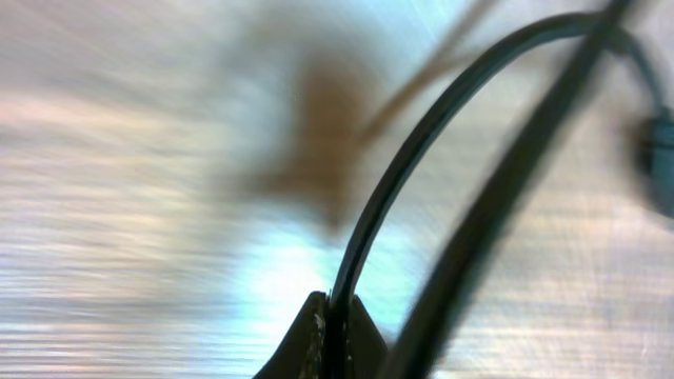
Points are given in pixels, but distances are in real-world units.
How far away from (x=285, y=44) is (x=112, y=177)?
70 mm

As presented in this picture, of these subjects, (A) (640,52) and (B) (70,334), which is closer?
(A) (640,52)

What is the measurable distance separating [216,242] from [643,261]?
0.152 m

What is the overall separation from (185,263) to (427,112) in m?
0.096

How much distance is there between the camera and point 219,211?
0.374ft

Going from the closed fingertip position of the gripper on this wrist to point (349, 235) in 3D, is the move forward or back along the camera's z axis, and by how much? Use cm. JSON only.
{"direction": "forward", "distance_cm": 2.2}

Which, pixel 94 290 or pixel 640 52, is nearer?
pixel 640 52

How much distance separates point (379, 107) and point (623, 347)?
0.136 meters

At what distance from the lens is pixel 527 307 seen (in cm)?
12.7

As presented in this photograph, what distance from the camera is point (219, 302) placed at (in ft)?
0.410

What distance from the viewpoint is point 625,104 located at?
0.105 meters

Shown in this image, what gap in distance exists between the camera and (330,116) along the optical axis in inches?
4.13

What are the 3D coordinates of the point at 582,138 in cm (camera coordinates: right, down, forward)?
(7.8, -1.6, 10.8)

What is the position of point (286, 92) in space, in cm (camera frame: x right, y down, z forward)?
(-1.5, -2.9, 10.2)

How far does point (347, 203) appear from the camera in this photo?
4.48 inches

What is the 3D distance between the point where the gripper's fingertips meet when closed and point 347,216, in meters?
0.032

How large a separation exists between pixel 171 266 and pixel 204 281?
0.042 feet

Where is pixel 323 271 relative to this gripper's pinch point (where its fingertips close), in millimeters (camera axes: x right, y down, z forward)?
(-4, -5, 26)

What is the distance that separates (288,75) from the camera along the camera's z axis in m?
0.101

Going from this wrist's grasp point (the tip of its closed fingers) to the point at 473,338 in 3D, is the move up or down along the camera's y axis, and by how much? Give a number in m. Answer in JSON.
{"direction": "down", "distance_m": 0.024}

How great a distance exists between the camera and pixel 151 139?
0.349 feet

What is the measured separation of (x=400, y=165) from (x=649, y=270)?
0.331 feet

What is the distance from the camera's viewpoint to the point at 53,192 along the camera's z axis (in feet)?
0.365

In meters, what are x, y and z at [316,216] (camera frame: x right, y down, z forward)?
(-0.007, 0.009, 0.115)
